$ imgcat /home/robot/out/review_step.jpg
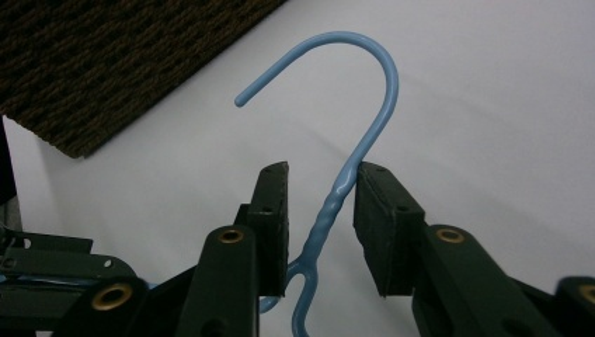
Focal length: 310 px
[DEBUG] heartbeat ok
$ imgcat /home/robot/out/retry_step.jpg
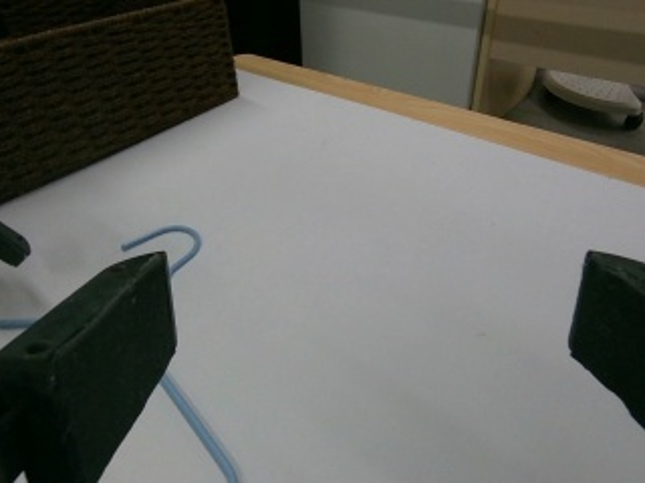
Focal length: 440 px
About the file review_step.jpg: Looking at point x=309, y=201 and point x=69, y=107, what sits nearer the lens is point x=309, y=201.
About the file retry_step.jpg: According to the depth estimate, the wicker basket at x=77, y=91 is 0.41 meters from the camera.
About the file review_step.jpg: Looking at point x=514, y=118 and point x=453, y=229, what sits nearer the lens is point x=453, y=229.
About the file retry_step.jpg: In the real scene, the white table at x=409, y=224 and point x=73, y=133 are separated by 0.33 meters, point to point.
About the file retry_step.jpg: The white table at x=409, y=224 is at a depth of 0.34 meters.
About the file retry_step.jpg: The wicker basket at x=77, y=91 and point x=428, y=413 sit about 0.41 meters from each other.
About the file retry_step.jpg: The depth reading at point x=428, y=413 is 0.23 meters.
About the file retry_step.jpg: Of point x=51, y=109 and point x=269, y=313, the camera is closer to point x=269, y=313.
